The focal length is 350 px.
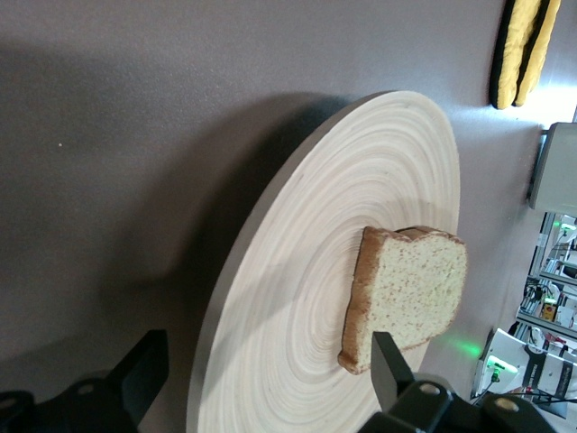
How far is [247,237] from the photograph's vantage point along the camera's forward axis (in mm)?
147

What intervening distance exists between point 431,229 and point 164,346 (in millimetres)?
244

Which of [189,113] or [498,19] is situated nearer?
[189,113]

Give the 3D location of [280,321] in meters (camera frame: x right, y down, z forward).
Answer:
(-0.006, 0.060, 0.208)

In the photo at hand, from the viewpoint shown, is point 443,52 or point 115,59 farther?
point 443,52

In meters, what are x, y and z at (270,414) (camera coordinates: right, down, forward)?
(-0.013, 0.121, 0.216)

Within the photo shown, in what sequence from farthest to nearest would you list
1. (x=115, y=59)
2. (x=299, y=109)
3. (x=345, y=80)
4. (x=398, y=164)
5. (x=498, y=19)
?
(x=498, y=19) → (x=398, y=164) → (x=345, y=80) → (x=299, y=109) → (x=115, y=59)

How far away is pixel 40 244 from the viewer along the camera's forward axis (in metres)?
0.121

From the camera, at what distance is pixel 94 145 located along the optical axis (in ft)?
0.414

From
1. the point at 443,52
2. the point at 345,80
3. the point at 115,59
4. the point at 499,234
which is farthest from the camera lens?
the point at 499,234

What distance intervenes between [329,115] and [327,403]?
0.726ft

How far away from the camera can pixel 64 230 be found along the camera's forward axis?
0.126 metres

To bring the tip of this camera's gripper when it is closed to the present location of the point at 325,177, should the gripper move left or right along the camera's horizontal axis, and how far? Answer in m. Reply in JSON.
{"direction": "right", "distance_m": 0.029}

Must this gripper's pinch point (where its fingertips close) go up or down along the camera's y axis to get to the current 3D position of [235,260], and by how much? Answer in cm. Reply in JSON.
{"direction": "up", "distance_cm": 4.6}

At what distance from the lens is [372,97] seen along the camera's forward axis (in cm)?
18.2

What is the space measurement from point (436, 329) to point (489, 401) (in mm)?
257

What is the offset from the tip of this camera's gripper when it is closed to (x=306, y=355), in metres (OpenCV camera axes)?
(0.021, 0.033, 0.081)

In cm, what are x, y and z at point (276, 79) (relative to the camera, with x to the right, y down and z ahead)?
(-0.8, -7.5, 18.5)

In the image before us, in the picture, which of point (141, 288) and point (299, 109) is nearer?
point (141, 288)

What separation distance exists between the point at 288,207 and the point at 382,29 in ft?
0.561

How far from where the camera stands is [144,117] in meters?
0.138

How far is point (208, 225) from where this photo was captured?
0.572ft

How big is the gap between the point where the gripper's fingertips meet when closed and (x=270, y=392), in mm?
65

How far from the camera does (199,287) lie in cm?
17.9

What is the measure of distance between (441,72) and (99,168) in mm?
335

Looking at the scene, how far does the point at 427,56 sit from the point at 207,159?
0.829 feet

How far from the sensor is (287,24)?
181 millimetres
